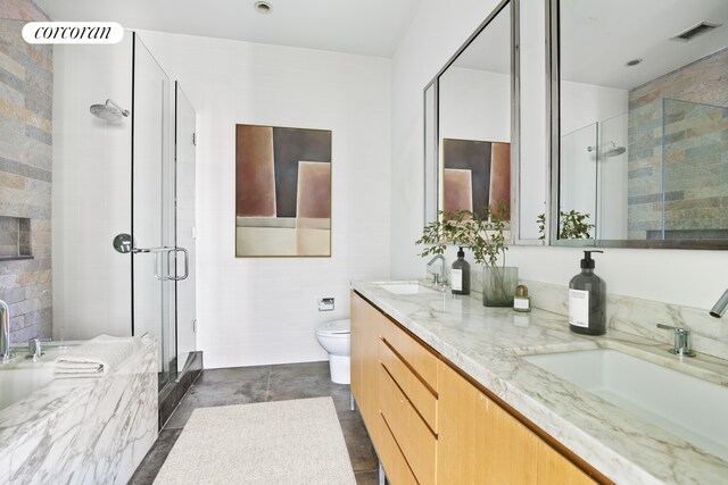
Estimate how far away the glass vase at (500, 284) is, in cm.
135.1
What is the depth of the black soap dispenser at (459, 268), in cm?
167.5
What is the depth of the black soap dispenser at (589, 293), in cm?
95.7
